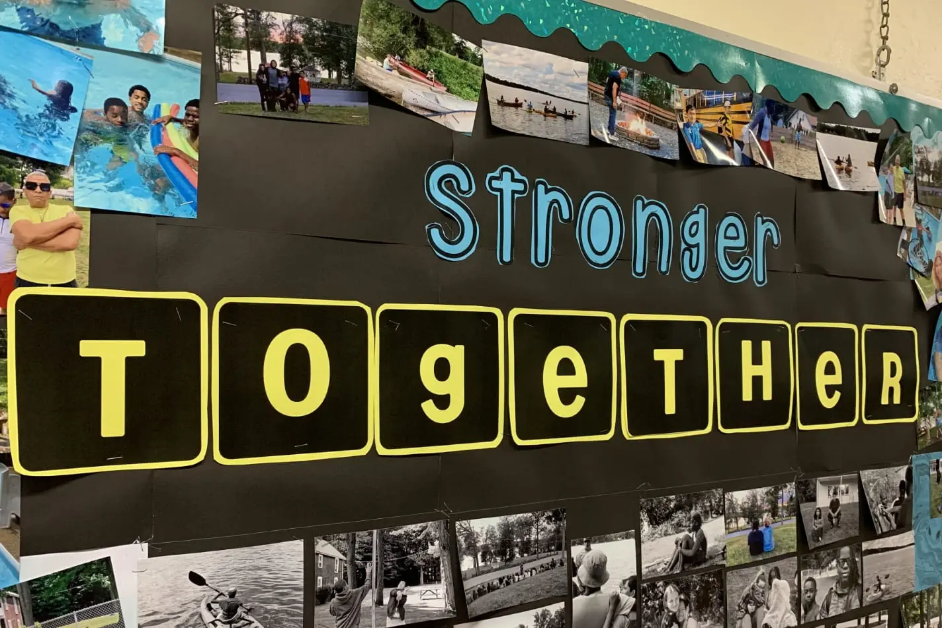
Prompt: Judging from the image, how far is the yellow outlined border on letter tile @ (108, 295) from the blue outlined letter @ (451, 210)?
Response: Around 0.43m

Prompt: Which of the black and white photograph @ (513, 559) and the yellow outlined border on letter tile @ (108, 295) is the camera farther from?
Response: The black and white photograph

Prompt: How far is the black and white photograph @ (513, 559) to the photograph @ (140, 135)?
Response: Around 0.69m

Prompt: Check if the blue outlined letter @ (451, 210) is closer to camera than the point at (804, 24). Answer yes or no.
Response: Yes

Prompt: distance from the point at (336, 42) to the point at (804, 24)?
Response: Around 0.89m

